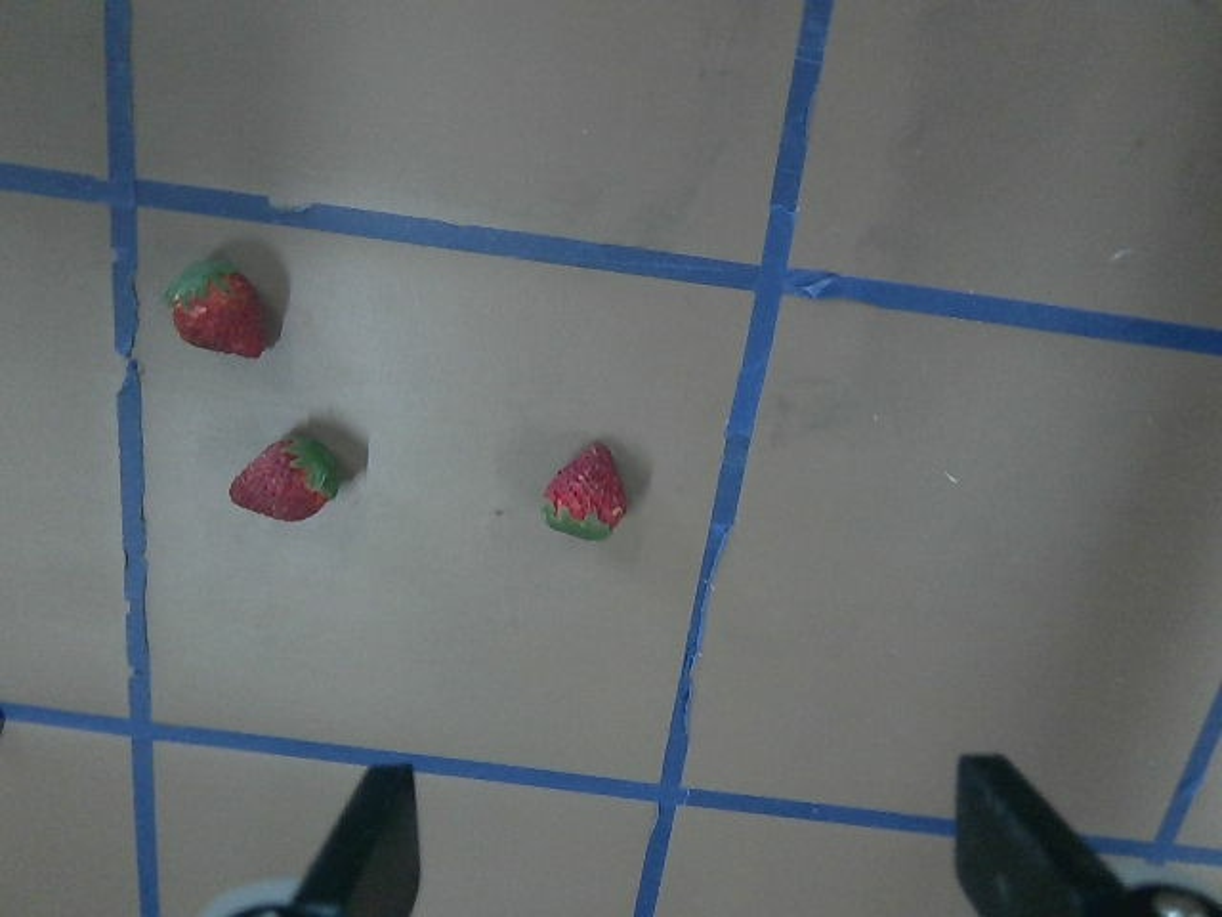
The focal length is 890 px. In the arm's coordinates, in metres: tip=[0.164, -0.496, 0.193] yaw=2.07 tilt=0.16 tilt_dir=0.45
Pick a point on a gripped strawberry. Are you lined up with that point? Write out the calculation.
Gripped strawberry: at (214, 300)
Spot straight below the gripper: (650, 470)
Gap right in the image: about -0.152 m
Gap up in the image: about 0.074 m
Image right, in the arm's axes = (cos(yaw), sin(yaw)) = (cos(2.07), sin(2.07)) = (-0.479, 0.878)
Image up, in the arm's axes = (-sin(yaw), cos(yaw)) = (-0.878, -0.479)
Move = gap right * image right + gap up * image up = -0.152 * (-0.479, 0.878) + 0.074 * (-0.878, -0.479) = (0.008, -0.169) m
Target = tip + move = (0.164, -0.496) + (0.008, -0.169) = (0.172, -0.665) m
Length of the move = sqrt(0.008^2 + (-0.169)^2) = 0.169 m
Lined up (within 0.02 m)? 0.169 >= 0.02, so no
